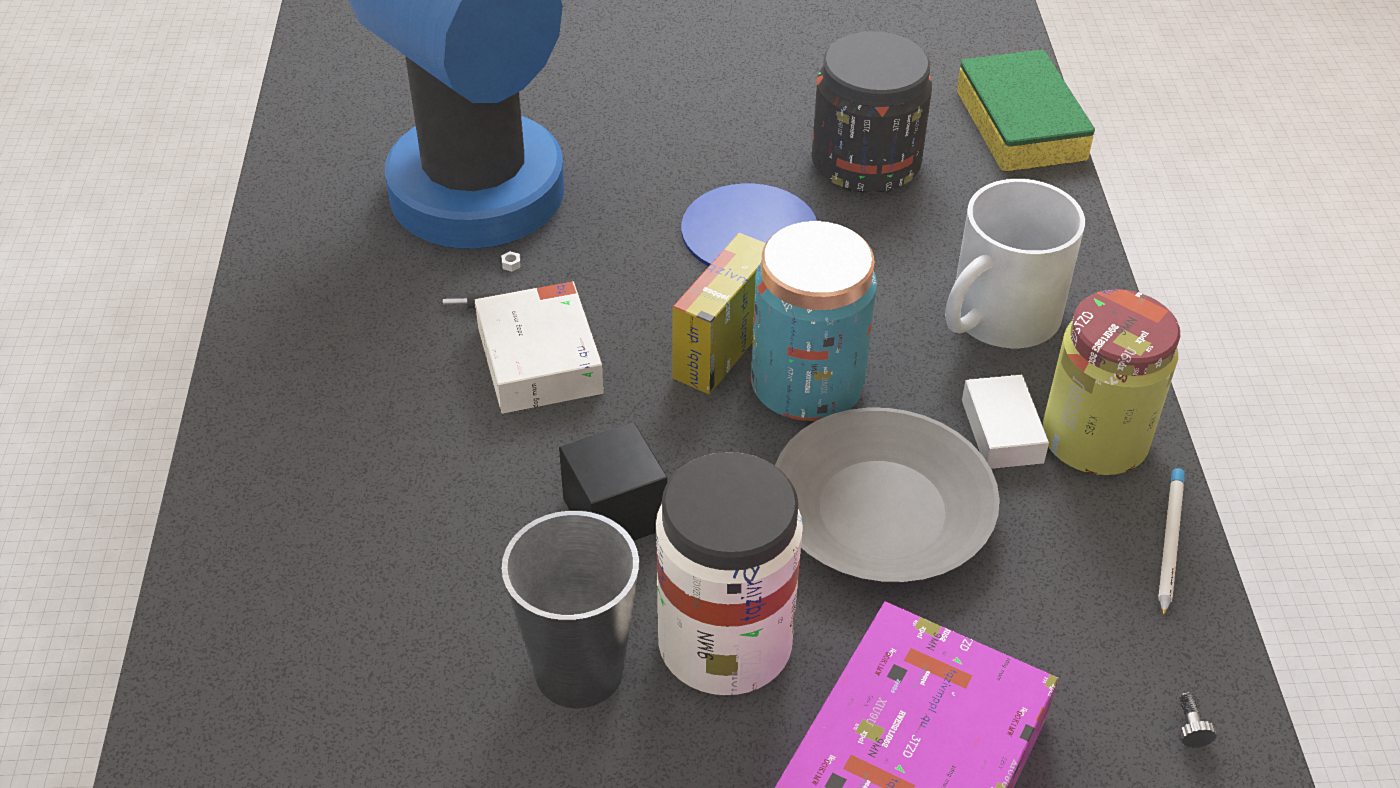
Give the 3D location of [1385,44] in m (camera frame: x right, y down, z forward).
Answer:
(1.060, -0.541, 2.451)

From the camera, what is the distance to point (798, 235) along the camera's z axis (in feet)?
3.281

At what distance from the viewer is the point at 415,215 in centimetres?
115.1

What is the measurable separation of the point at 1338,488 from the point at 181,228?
4.919ft

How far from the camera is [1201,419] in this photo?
1.900 metres

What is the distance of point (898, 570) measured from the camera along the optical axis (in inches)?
37.19

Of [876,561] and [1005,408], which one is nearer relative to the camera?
[876,561]

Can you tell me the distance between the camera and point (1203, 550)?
3.201 feet

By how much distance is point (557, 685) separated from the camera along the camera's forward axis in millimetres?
875

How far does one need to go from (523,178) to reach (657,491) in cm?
32.1

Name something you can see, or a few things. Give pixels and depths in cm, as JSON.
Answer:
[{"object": "jar", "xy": [871, 111], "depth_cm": 115.4}, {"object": "box", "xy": [716, 316], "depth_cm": 101.9}]

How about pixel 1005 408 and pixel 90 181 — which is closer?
pixel 1005 408

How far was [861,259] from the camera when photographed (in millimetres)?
985

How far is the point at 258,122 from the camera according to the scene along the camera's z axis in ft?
4.158

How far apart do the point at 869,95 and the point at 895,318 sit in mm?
166

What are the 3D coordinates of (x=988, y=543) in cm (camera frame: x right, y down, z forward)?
(17.8, 9.2, 97.8)

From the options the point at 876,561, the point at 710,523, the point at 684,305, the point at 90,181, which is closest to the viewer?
the point at 710,523

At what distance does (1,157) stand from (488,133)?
4.563 ft
